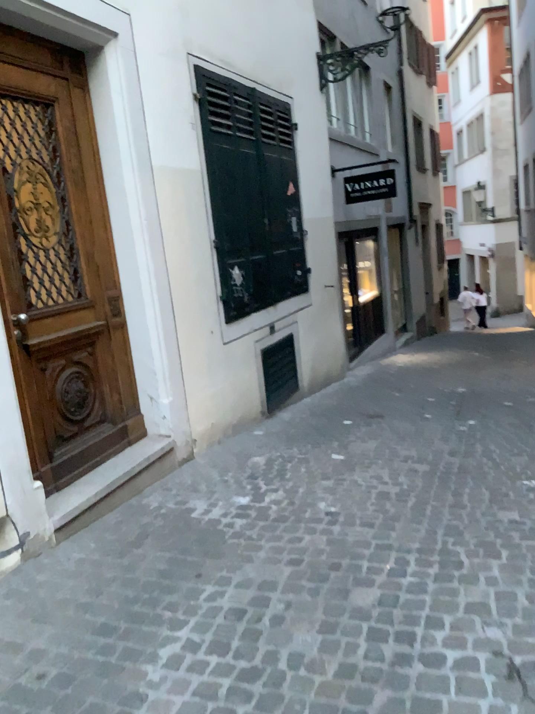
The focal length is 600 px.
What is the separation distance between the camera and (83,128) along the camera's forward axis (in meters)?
3.75

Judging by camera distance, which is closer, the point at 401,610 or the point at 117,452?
the point at 401,610

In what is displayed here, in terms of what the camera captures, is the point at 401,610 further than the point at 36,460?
No

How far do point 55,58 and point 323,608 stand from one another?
130 inches

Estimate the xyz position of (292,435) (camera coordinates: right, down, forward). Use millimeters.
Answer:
(217, 709, 4918)

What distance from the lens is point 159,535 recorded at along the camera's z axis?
3131mm

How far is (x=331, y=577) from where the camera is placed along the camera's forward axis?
8.41ft

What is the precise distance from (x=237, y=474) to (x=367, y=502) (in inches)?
39.3

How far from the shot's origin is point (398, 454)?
425cm

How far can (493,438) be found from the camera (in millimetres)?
4477

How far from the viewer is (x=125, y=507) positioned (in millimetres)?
3527

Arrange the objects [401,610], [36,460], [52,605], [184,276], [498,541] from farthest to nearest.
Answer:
[184,276] > [36,460] > [498,541] > [52,605] > [401,610]

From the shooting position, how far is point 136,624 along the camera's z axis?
233cm

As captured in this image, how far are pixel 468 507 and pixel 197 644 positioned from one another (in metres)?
1.69

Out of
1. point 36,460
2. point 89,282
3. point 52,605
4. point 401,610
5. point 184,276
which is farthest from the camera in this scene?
point 184,276

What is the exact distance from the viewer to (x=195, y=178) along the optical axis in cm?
459

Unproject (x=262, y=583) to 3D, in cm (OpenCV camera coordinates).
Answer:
(-2, 101, 257)

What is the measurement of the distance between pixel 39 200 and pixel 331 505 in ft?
7.83

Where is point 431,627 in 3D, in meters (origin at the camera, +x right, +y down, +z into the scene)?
(0.60, 1.00, 2.14)

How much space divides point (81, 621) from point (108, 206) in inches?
102

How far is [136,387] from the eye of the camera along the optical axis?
4.11 meters

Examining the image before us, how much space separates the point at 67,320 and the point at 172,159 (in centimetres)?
151

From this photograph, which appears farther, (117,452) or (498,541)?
(117,452)
